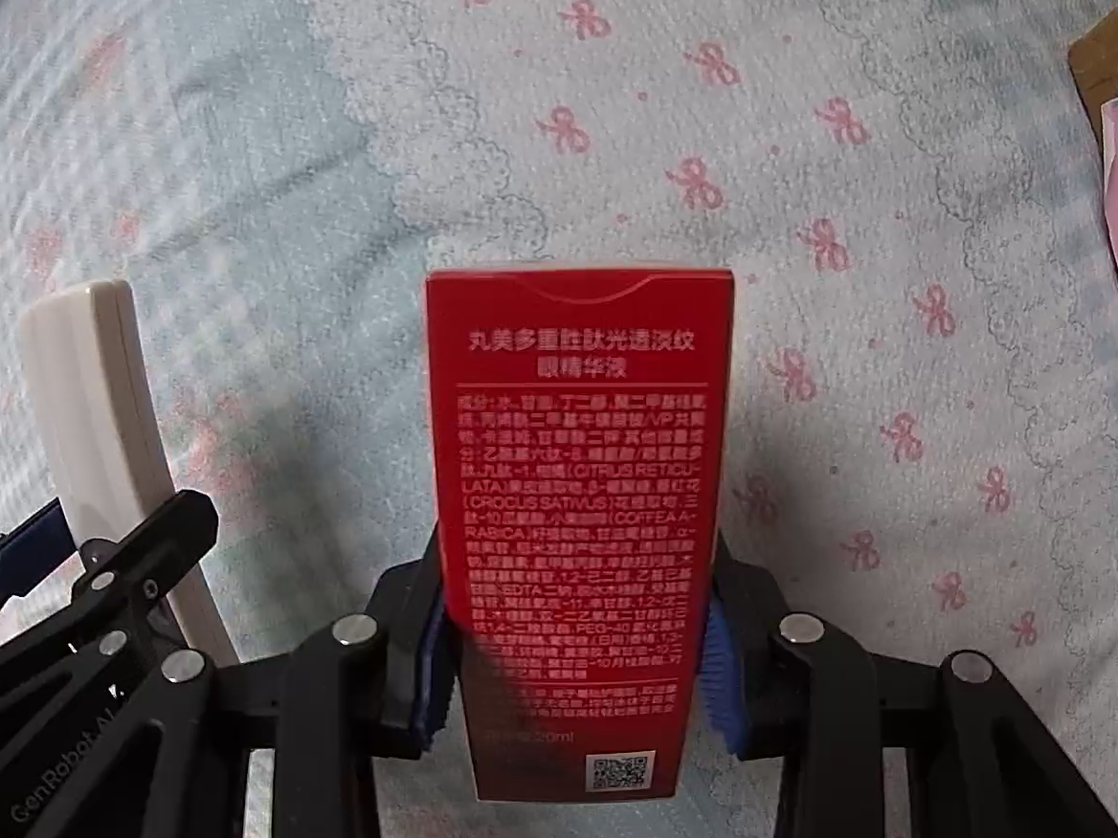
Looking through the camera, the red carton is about 7.7 centimeters away.
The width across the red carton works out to 4.0 centimeters.
